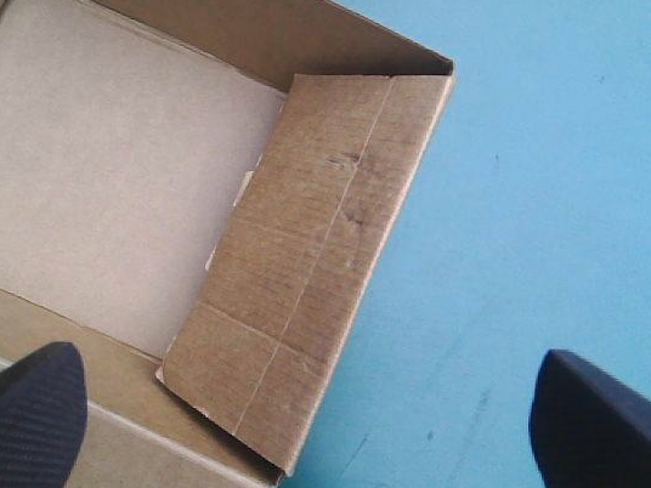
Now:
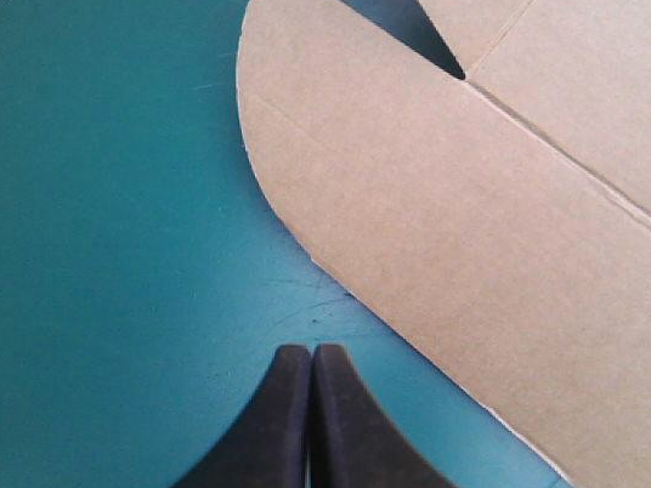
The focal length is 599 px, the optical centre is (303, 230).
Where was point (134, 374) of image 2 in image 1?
out of view
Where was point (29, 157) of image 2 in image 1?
out of view
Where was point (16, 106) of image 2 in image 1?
out of view
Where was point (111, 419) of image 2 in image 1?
out of view
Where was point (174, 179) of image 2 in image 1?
out of view
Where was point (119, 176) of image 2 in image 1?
out of view
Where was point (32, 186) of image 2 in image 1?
out of view
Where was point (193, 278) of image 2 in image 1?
out of view
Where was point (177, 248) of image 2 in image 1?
out of view
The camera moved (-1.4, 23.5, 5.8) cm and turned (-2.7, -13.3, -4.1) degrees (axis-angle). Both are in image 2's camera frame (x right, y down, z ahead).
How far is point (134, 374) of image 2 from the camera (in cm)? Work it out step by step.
Same point in image 1: out of view, so can't triangulate
Depth by eye ≈ 28.2 cm
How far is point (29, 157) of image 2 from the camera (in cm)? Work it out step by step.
Same point in image 1: out of view, so can't triangulate
Depth by eye ≈ 30.5 cm
